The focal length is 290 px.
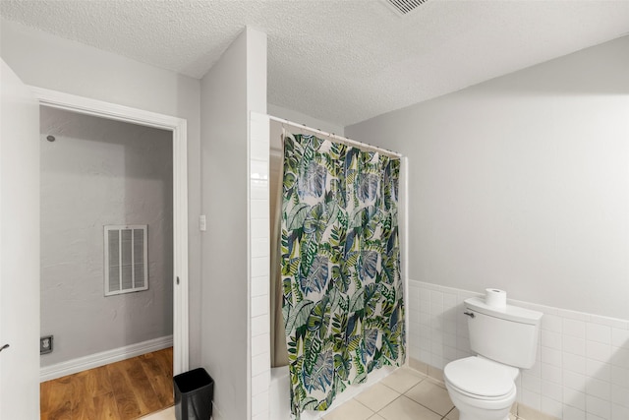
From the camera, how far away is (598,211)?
66.7 inches

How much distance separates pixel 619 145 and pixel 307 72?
6.33 ft

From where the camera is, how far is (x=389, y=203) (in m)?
2.43

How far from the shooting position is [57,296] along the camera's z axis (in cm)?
237

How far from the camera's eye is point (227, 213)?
1.74 metres

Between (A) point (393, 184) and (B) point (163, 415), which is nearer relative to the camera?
(B) point (163, 415)

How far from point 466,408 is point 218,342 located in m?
1.50

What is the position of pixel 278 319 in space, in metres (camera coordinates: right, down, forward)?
(-0.22, 0.67, 1.77)

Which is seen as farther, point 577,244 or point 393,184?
point 393,184

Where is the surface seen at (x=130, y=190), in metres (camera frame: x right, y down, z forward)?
(-1.72, -0.18, 2.70)

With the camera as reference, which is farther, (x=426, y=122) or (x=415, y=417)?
(x=426, y=122)

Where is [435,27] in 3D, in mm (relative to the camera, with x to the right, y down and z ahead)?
(661, -995, 1569)

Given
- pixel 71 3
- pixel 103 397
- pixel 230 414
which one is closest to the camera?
pixel 71 3

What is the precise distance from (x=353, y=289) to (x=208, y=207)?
3.86ft

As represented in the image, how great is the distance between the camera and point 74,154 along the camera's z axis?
244 cm

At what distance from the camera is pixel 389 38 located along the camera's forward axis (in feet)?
5.48

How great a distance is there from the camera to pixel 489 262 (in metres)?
2.11

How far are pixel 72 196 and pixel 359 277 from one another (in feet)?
8.10

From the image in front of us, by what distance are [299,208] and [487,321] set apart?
1.48 m

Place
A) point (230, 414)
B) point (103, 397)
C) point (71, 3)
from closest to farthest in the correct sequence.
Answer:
point (71, 3) < point (230, 414) < point (103, 397)

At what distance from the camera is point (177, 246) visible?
204 cm

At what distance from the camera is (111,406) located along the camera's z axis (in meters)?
2.01

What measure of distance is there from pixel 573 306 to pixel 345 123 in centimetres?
240
